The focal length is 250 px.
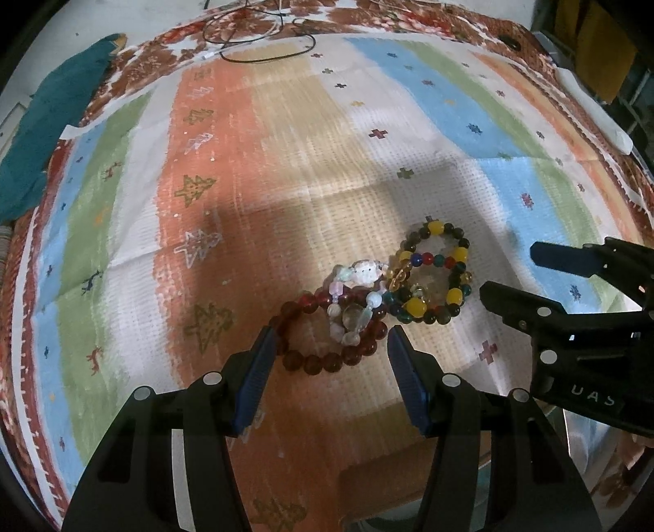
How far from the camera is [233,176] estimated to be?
209 millimetres

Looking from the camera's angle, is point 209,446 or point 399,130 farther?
point 399,130

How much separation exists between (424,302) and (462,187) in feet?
0.41

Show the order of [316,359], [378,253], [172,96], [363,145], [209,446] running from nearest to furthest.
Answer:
[209,446], [316,359], [378,253], [363,145], [172,96]

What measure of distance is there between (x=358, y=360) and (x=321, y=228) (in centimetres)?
10.1

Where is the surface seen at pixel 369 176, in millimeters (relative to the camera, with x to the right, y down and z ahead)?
(34, -83, 210)

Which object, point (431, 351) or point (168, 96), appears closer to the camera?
point (431, 351)

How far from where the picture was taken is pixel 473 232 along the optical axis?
0.633 ft

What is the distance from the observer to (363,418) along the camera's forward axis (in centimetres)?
14.5

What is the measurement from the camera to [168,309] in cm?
16.2

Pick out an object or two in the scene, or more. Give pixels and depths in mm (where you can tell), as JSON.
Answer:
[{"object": "multicolored bracelet", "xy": [433, 274]}, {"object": "red bracelet", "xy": [327, 333]}, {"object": "striped cloth", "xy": [245, 163], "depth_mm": 215}]

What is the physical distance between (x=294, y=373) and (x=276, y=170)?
17.0 cm

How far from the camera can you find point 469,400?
6.4 centimetres

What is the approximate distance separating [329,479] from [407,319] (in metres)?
0.13

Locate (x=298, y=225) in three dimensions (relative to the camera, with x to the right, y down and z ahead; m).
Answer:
(-0.026, -0.034, 0.193)

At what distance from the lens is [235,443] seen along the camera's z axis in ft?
0.42

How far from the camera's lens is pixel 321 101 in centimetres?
25.1

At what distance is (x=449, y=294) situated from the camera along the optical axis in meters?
0.16
